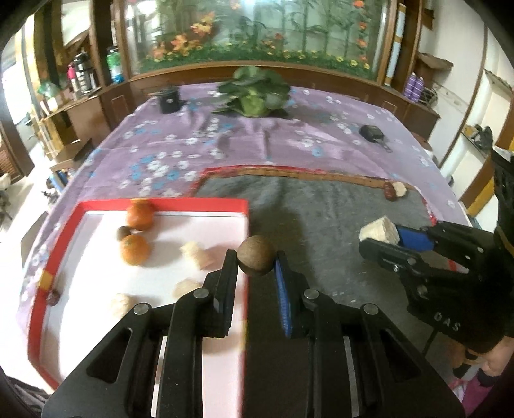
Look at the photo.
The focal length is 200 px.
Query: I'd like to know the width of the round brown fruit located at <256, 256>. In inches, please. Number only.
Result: 0.9
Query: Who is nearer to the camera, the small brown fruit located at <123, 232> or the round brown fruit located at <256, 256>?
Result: round brown fruit
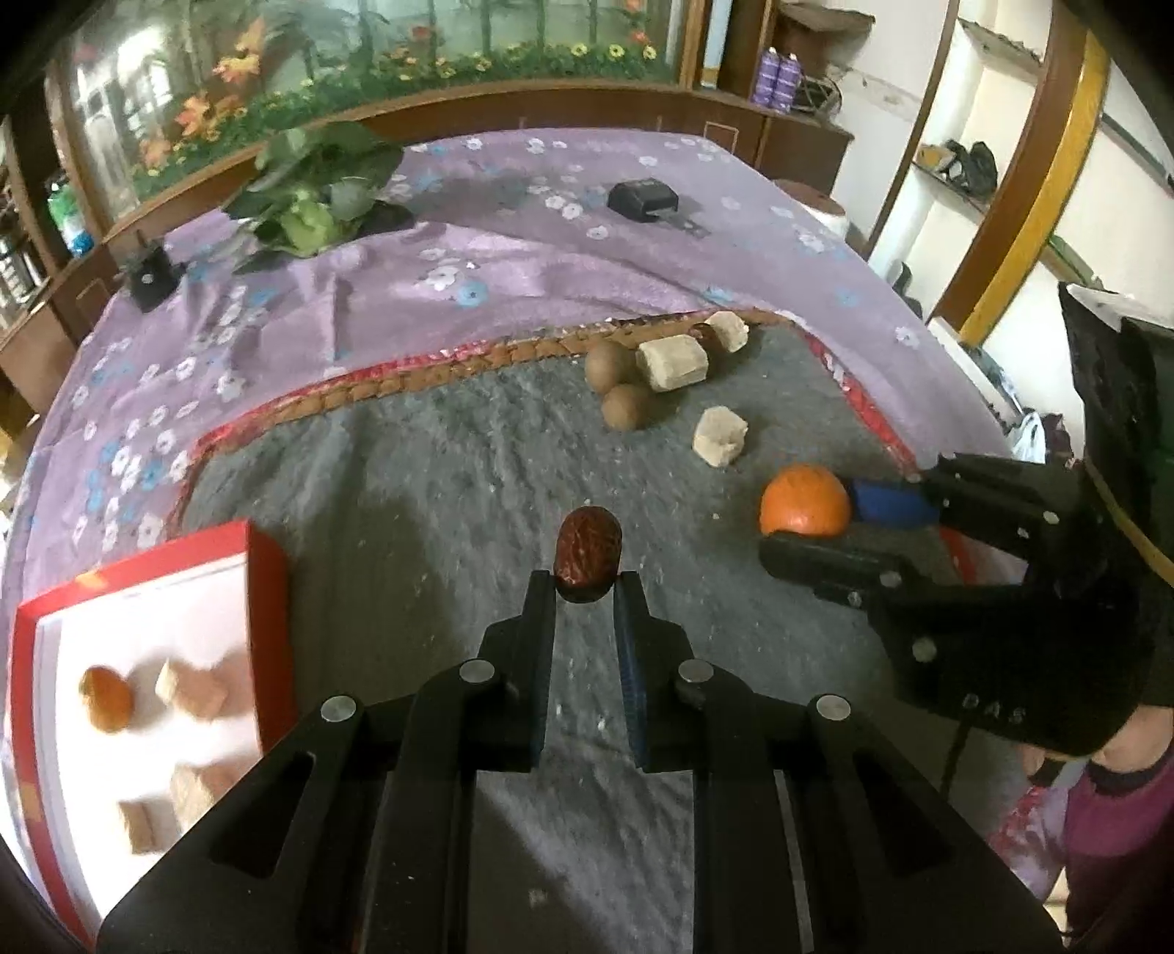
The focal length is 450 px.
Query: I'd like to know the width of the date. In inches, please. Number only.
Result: 0.7
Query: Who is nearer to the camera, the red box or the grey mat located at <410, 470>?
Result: red box
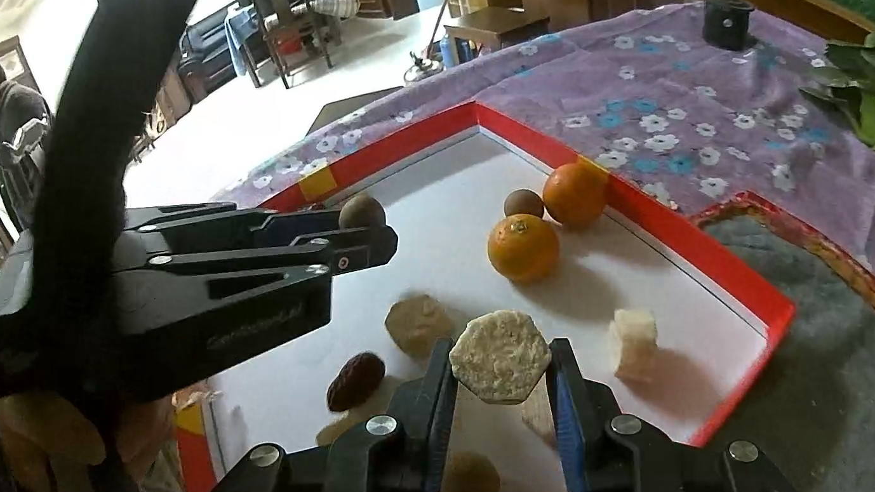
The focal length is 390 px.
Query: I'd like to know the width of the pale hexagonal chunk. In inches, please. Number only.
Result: 1.0
